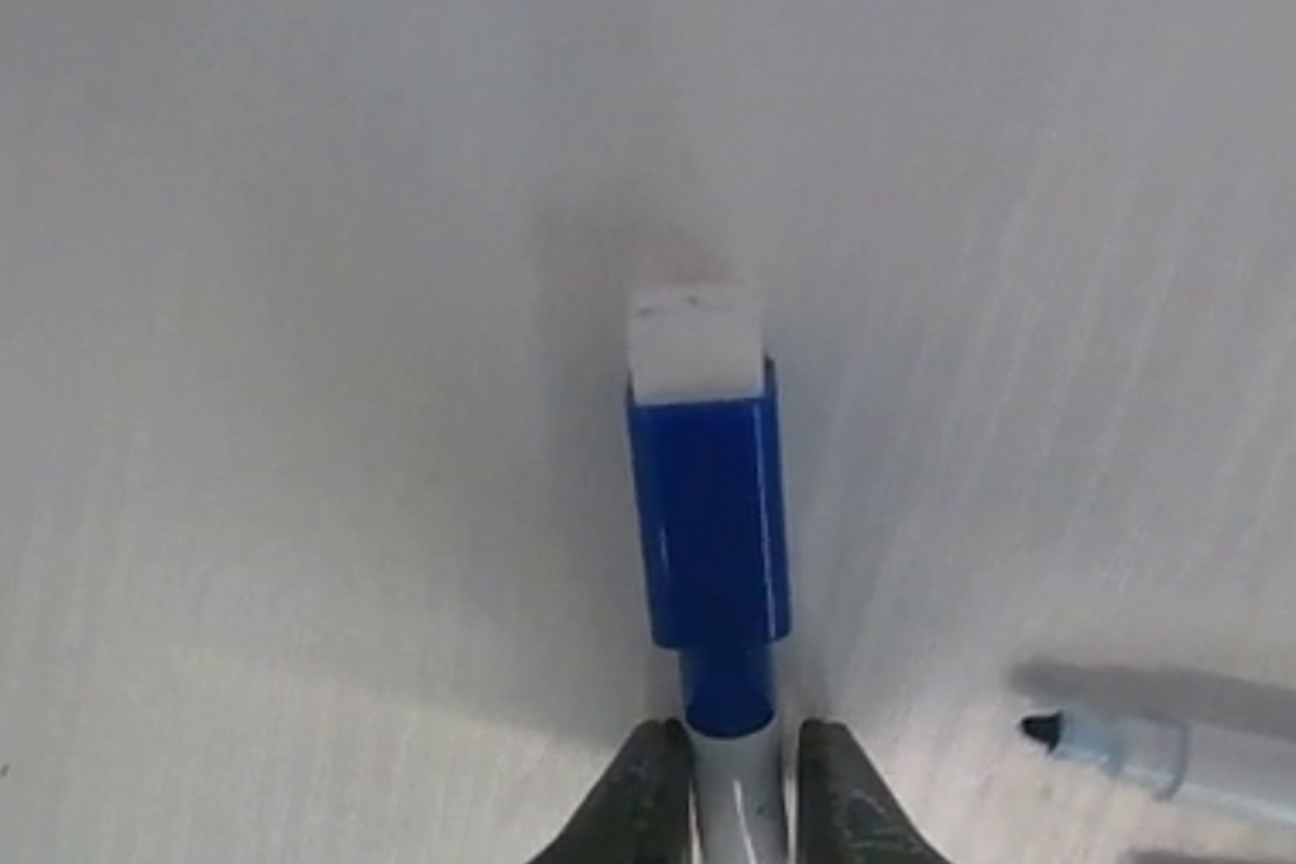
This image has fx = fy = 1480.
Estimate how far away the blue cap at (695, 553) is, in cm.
13.7
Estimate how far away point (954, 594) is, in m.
0.14
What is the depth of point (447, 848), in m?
0.16
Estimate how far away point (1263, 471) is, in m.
0.14
